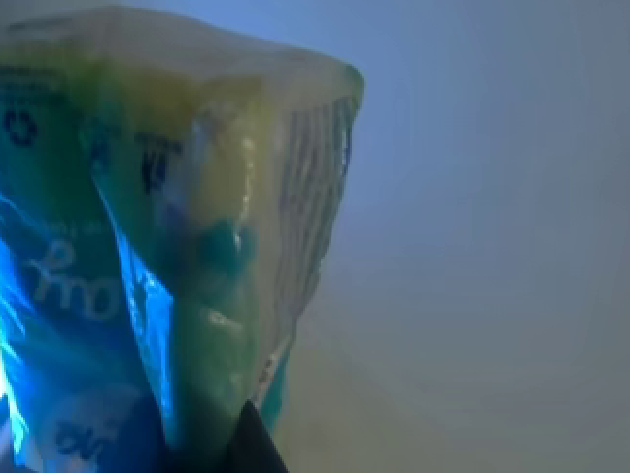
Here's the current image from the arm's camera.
Pixel (34, 2) — depth?
About 15.0 cm.
Pixel (63, 296) — depth?
About 9.6 cm.
Pixel (541, 263) — depth?
About 19.5 cm.
Pixel (61, 104) — depth?
About 8.4 cm.
Pixel (80, 176) — depth?
About 8.8 cm.
Pixel (430, 267) — depth?
About 19.9 cm.
Tell me the distance between pixel (430, 267) and pixel (55, 327).
About 12.6 cm.
Let me know the depth of pixel (55, 327).
About 9.9 cm.
